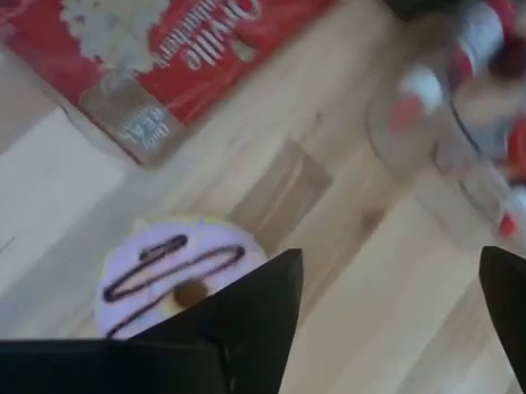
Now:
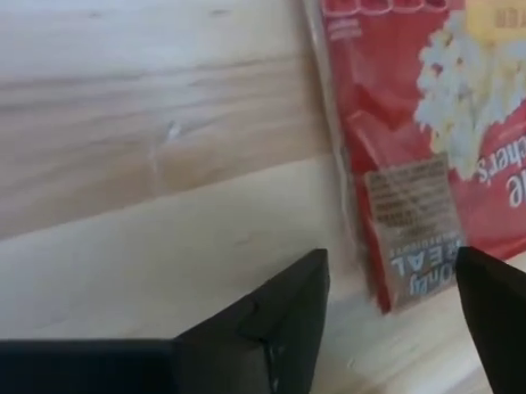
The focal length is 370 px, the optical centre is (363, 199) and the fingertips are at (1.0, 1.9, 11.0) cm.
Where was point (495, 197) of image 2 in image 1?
[177, 71]
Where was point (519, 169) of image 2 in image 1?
[189, 43]
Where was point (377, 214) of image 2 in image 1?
[98, 116]
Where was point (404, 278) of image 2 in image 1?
[138, 143]
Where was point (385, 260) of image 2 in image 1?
[120, 138]
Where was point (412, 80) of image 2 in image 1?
[66, 36]
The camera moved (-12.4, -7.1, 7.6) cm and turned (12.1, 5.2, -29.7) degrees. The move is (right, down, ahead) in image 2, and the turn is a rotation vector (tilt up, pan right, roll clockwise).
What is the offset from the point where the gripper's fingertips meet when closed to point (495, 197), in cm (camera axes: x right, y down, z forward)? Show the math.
Same point in image 1: (177, 71)
Lens distortion: small
Corrected for the turn = (177, 71) rotated by (-12.1, -5.2, 29.7) degrees = (217, 68)
Shift in x = 217 - 495 = -278 px
Pixels from centre = 217 - 363 = -146 px
Depth = (focal length × move right - pixels from centre × move ahead) / shift = (370 × (-12.4) - (-146) × 7.6) / (-278) = (-4588 - (-1109.6)) / (-278) = -3478.4 / (-278) = 12.5 cm
Right of the camera = (x - centre x) × depth / focal length = (495 - 363) × 12.5 / 370 = 4.5 cm
Down from the camera = (y - centre y) × depth / focal length = (197 - 199) × 12.5 / 370 = -0.1 cm
Offset = (right, down, depth) - fingertips = (4.5, -0.1, 12.5) - (1.0, 1.9, 11.0) = (3.5, -2.0, 1.5) cm
Would closing now pinch that exact spot? no
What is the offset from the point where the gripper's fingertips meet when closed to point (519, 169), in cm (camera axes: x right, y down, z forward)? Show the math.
Same point in image 1: (189, 43)
Lens distortion: small
Corrected for the turn = (189, 43) rotated by (-12.1, -5.2, 29.7) degrees = (242, 53)
Shift in x = 242 - 519 = -277 px
Pixels from centre = 242 - 363 = -121 px
Depth = (focal length × move right - pixels from centre × move ahead) / shift = (370 × (-12.4) - (-121) × 7.6) / (-277) = (-4588 - (-919.6)) / (-277) = -3668.4 / (-277) = 13.2 cm
Right of the camera = (x - centre x) × depth / focal length = (519 - 363) × 13.2 / 370 = 5.6 cm
Down from the camera = (y - centre y) × depth / focal length = (169 - 199) × 13.2 / 370 = -1.1 cm
Offset = (right, down, depth) - fingertips = (5.6, -1.1, 13.2) - (1.0, 1.9, 11.0) = (4.6, -3.0, 2.2) cm
Would closing now pinch that exact spot? no
